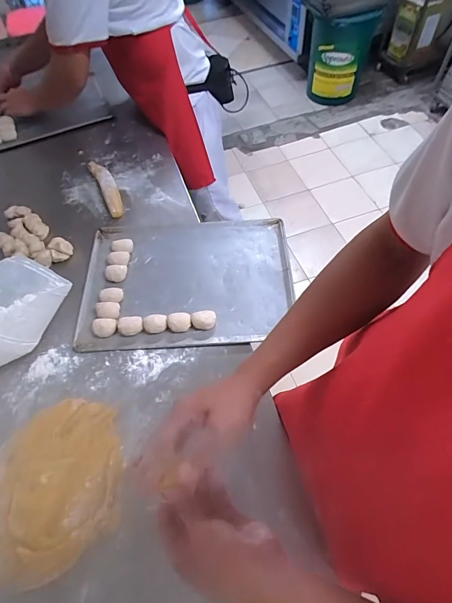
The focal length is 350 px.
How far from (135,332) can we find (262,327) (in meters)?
0.260

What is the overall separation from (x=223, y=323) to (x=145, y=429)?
250 mm

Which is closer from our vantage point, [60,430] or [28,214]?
[60,430]

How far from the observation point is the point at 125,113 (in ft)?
3.922

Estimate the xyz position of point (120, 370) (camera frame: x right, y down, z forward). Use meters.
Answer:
(-0.206, 0.134, 0.689)

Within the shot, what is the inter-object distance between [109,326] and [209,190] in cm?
72.0

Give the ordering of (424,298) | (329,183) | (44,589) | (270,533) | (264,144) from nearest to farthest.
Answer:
(424,298) → (270,533) → (44,589) → (329,183) → (264,144)

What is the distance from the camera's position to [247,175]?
2198mm

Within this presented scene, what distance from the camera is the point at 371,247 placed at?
426 mm

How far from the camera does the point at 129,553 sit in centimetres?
52.4

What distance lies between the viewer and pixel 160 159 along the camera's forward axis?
1.041 meters

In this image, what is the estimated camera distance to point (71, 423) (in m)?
0.600

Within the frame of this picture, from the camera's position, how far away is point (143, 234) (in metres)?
0.868

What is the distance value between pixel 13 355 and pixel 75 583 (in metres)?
0.387

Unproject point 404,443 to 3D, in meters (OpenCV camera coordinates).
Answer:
(0.126, 0.100, 0.249)

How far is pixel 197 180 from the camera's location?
1.192 m

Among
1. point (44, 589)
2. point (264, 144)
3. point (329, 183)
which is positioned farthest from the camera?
point (264, 144)

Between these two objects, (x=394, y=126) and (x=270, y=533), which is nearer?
(x=270, y=533)

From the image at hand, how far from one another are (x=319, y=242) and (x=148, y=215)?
4.210 ft

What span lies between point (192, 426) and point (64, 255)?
0.633 meters

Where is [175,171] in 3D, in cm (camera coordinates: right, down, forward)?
(-14.5, -37.5, 102.0)

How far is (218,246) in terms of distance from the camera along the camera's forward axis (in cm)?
84.4

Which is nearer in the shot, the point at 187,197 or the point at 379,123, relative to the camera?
the point at 187,197
